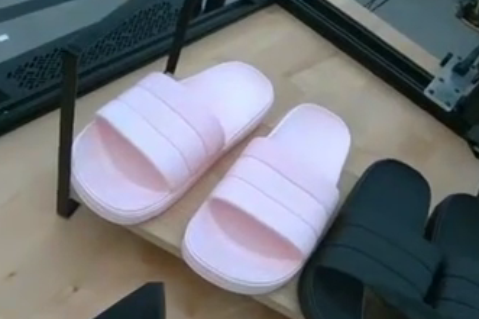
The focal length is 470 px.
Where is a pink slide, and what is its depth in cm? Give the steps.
Location: (161, 132)
Opposite edges: (129, 90), (203, 171)
Span in pixels = √((203 - 129)² + (171 - 90)²) = 110 px
Actual span ≈ 9.1 cm
Depth = focal length × actual span / span in pixels = 470 × 9.1 / 110 = 38.9 cm
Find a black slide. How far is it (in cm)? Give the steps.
Location: (374, 251)
Opposite edges: (327, 235), (424, 293)
Span in pixels = √((424 - 327)² + (293 - 235)²) = 113 px
Actual span ≈ 8.9 cm
Depth = focal length × actual span / span in pixels = 470 × 8.9 / 113 = 37.0 cm
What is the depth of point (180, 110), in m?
0.394
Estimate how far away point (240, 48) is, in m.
0.658
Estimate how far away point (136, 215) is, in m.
0.367
